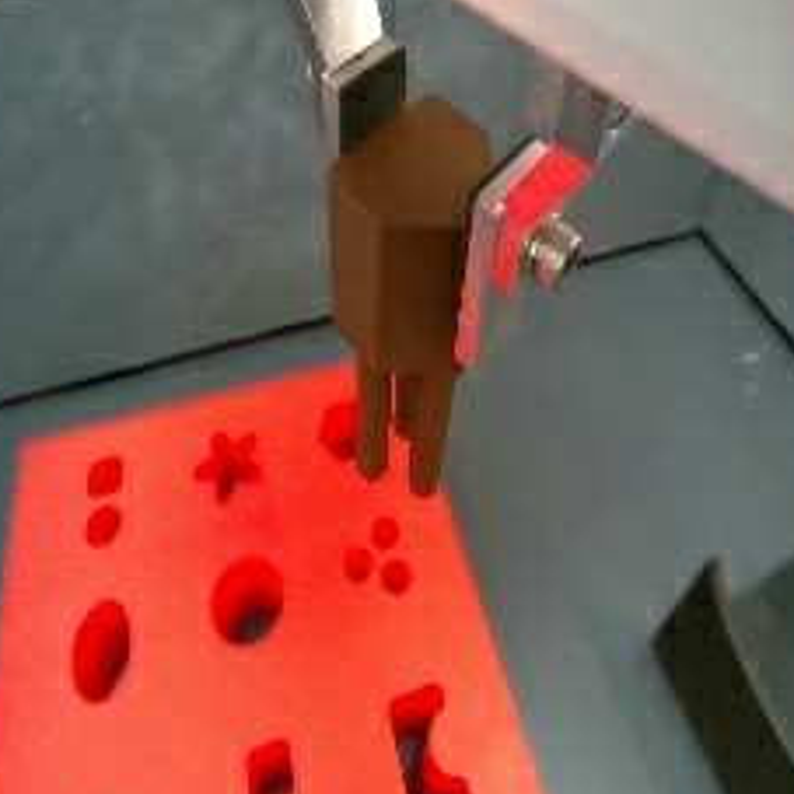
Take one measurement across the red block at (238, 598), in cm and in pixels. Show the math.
Real size: about 23.4 cm
Edges: (5, 598), (477, 598)
Size in pixels = 477 - 5 = 472 px
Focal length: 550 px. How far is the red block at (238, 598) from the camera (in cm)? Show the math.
Distance from the camera = focal length * real size / size in pixels = 550 * 23.4 / 472 = 27.3 cm
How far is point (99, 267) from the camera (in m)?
0.398
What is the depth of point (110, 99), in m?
0.391
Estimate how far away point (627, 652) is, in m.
0.315
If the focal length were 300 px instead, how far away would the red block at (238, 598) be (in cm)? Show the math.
Distance from the camera = focal length * real size / size in pixels = 300 * 23.4 / 472 = 14.9 cm
